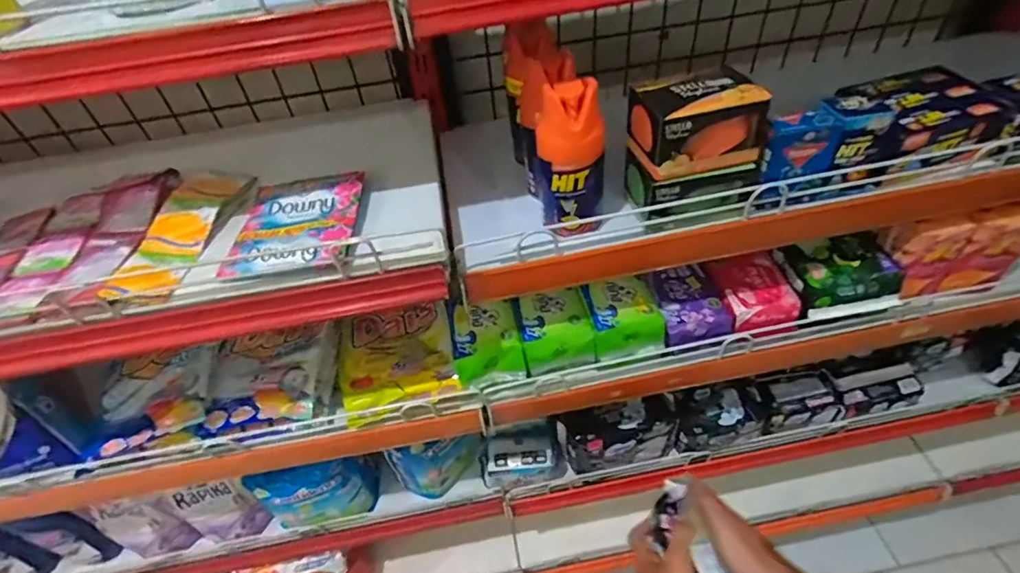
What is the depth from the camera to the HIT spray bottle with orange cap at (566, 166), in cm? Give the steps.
Edge pixels: (570, 80), (570, 236)
True size across the line of sight ~ 15.0 cm
Apparent size = 236 - 80 = 156 px
Focal length ~ 520 px
Distance = focal length * true size / apparent size = 520 * 15.0 / 156 = 50.0 cm
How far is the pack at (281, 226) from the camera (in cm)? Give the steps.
Edge pixels: (216, 276), (364, 173)
True size across the line of sight ~ 17.5 cm
Apparent size = sqrt((364 - 216)**2 + (276 - 173)**2) = 180 px
Distance = focal length * true size / apparent size = 520 * 17.5 / 180 = 50.6 cm
